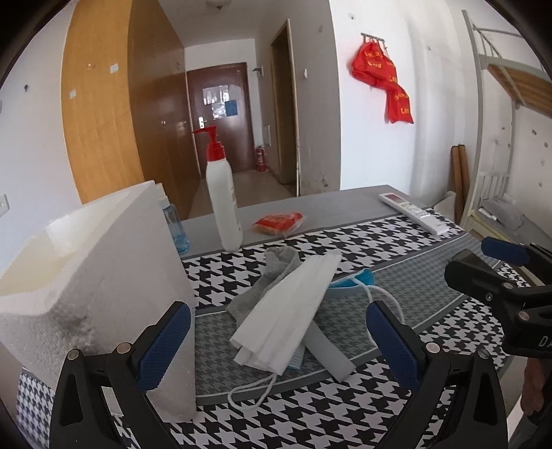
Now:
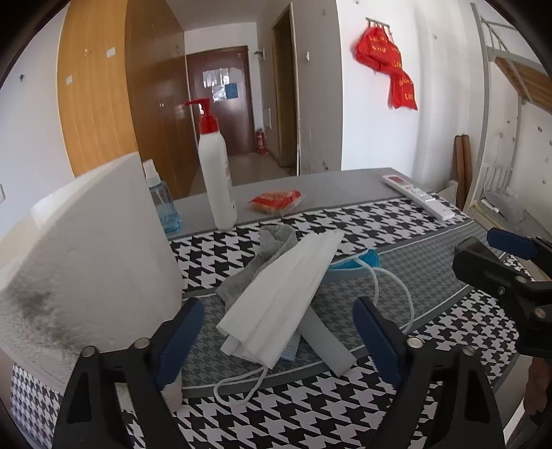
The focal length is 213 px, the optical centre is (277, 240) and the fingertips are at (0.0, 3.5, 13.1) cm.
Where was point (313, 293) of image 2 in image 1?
[316, 308]
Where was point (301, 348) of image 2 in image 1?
[306, 358]
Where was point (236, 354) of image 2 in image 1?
[248, 364]
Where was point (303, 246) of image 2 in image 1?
[305, 266]
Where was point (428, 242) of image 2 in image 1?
[423, 257]
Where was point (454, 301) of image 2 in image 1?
[447, 311]
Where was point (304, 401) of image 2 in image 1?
[309, 405]
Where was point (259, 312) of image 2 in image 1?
[268, 325]
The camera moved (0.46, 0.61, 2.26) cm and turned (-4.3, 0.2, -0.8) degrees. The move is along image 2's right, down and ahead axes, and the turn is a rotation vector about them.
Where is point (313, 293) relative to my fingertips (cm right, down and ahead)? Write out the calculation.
Same point in image 1: (316, 308)
Lens distortion: small
Corrected for the turn = (316, 308) rotated by (4.3, -0.2, 0.8) degrees = (314, 291)
Shift in y = 291 - 293 = -2 px, too small to triangulate
Depth by eye ≈ 14.4 cm
Right of the camera = (x - centre x) · depth / focal length = (313 - 277) · 14.4 / 213 = 2.4 cm
Down from the camera = (y - centre y) · depth / focal length = (293 - 240) · 14.4 / 213 = 3.6 cm
Offset = (right, down, depth) - fingertips = (2.4, 3.6, 14.4) - (0.0, 3.5, 13.1) = (2.4, 0.1, 1.3) cm
Between the fingers? maybe
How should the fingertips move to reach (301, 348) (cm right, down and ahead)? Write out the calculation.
Same point in image 1: (306, 358)
Lens distortion: too large to triangulate
Depth by eye ≈ 16.9 cm
Right of the camera ≈ 2.1 cm
Down from the camera ≈ 9.5 cm
Offset = (right, down, depth) - fingertips = (2.1, 9.5, 16.9) - (0.0, 3.5, 13.1) = (2.1, 6.0, 3.8) cm
Between the fingers? no
